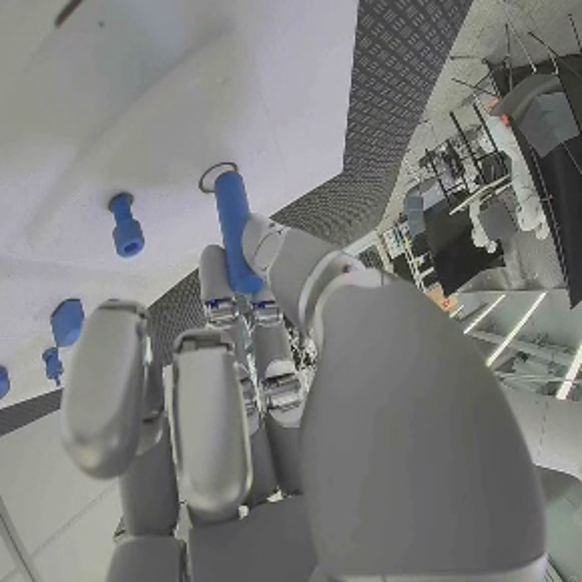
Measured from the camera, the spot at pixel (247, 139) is 13 centimetres away.
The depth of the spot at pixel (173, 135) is 10 centimetres.
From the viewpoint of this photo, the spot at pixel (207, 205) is 16 centimetres away.
